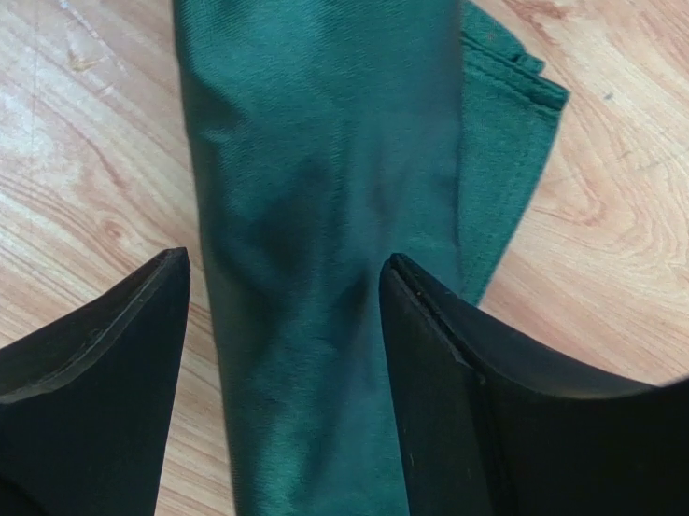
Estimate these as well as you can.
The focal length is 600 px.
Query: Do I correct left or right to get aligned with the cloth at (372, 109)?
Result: right
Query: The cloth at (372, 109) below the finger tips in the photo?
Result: no
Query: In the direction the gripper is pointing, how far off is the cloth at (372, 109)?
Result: 3.5 cm
